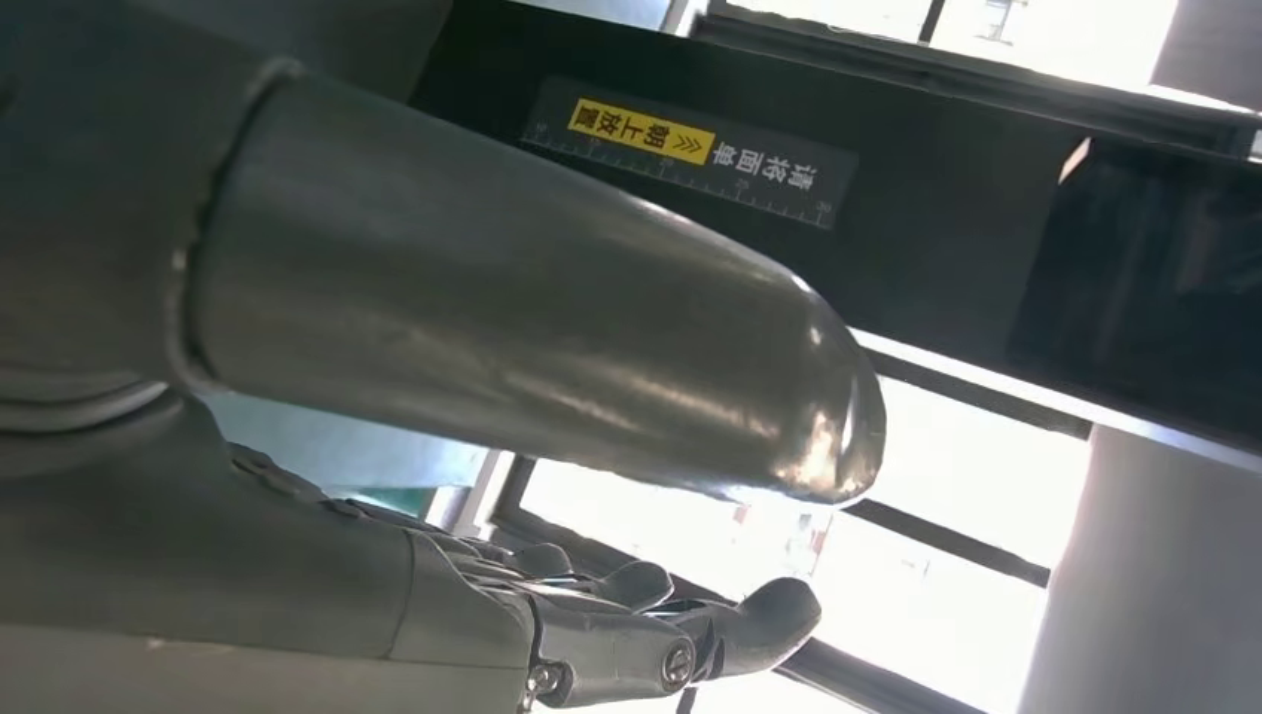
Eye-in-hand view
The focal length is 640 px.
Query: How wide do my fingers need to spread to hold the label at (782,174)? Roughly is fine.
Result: 5cm
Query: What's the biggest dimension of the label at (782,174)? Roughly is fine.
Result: 20cm
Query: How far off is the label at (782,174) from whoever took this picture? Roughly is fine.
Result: 36cm
